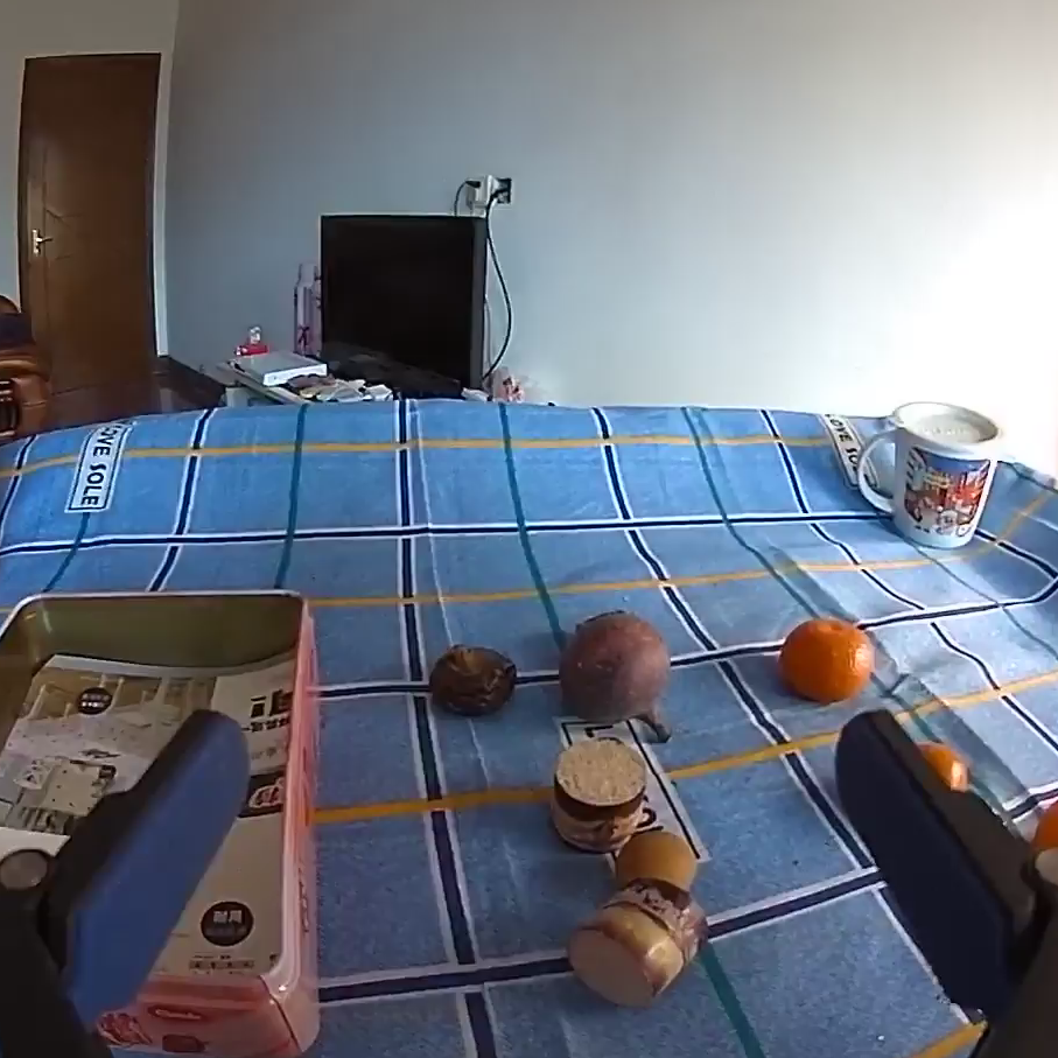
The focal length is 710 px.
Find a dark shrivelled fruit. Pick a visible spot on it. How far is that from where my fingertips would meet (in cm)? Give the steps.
Where the fingertips would meet: at (536, 699), depth ~ 13.1 cm
Dark shrivelled fruit: at (473, 679), depth ~ 30.9 cm
Forward = object depth - fingertip depth = 30.9 - 13.1 = 17.8 cm
Right of the fingertips ~ -2.8 cm
Down from the fingertips ~ 3.8 cm
Total distance = sqrt(forward**2 + right**2 + down**2) = sqrt(17.8**2 + (-2.8)**2 + 3.8**2) = 18.4 cm
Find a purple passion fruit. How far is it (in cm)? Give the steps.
Location: (612, 664)
Edge pixels: (558, 670), (668, 676)
Span in the image = sqrt((668 - 558)**2 + (676 - 670)**2) = 110 px
Actual span ~ 4.8 cm
Depth = focal length * actual span / span in the image = 710 * 4.8 / 110 = 31.0 cm
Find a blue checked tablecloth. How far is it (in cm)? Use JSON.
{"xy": [560, 522], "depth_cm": 49.6}
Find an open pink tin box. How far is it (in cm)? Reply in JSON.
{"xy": [252, 843], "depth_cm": 21.8}
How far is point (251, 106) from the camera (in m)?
2.660
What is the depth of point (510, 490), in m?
0.505
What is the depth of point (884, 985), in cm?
18.0
